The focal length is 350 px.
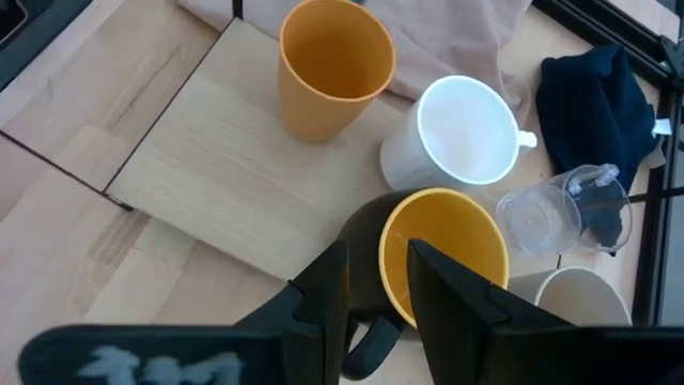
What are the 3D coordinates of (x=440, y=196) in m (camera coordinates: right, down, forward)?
(0.060, 0.001, 0.213)

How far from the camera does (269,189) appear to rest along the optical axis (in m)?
0.29

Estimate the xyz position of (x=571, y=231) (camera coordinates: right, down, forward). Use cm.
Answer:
(19.9, 3.2, 29.9)

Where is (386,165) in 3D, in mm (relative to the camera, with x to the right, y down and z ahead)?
(37, -26, 299)

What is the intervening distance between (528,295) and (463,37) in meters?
0.33

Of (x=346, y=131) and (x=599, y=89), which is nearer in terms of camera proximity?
(x=346, y=131)

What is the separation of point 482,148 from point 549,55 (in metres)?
0.34

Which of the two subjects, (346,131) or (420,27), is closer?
(346,131)

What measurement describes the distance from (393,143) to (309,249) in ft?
0.36

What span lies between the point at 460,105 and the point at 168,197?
236 millimetres

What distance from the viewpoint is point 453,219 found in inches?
9.02

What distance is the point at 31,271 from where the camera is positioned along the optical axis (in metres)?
0.27

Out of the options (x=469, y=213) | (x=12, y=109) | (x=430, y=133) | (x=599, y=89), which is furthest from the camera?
(x=599, y=89)

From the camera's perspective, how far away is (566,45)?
1.684 ft

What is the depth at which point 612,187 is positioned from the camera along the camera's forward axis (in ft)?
0.97

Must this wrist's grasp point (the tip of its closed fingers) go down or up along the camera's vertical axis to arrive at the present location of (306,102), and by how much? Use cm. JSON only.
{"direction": "up", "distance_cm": 8.0}

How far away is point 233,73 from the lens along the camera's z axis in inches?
12.18

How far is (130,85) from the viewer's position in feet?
1.07

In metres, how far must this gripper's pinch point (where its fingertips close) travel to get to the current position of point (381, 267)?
0.09

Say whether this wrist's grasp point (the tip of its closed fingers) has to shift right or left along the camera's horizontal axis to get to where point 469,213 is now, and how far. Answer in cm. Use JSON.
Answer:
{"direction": "right", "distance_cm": 7.0}

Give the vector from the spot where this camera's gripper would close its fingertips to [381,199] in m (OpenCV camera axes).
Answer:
(0.015, -0.016, 0.127)

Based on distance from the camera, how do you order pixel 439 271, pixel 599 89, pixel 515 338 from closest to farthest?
pixel 515 338
pixel 439 271
pixel 599 89

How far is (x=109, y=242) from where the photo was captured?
290 millimetres

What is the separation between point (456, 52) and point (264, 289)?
35.4cm

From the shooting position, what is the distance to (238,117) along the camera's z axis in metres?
0.30

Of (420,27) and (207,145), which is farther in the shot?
(420,27)

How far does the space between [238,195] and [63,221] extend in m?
0.15
